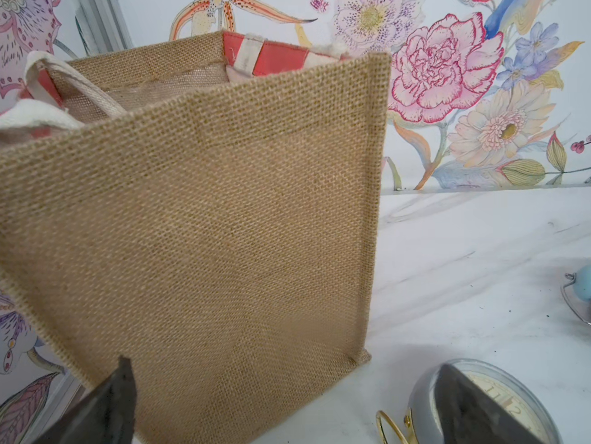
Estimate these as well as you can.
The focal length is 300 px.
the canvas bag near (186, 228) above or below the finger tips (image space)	above
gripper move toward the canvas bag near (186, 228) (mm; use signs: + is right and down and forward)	-51, -12, 70
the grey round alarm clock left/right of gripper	right
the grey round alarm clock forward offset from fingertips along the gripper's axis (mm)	57
